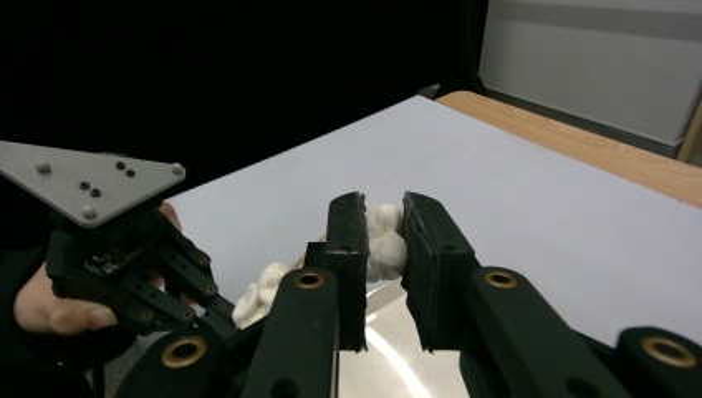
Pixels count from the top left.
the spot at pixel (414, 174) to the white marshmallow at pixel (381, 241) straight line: 37.3 cm
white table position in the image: (537, 218)
